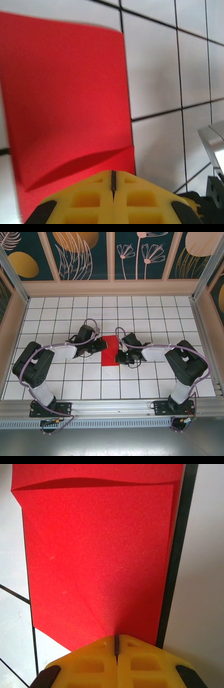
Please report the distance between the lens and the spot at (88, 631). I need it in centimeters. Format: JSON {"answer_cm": 10.7}
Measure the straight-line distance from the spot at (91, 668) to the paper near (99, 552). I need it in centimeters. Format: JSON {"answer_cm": 5.0}
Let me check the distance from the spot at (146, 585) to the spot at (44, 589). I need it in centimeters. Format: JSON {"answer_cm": 7.5}
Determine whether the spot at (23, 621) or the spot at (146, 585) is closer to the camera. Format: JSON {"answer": "spot at (146, 585)"}
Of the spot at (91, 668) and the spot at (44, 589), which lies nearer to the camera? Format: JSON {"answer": "spot at (91, 668)"}
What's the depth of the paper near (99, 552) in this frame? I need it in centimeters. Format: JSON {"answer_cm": 8.7}
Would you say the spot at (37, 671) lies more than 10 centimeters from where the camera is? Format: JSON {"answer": true}
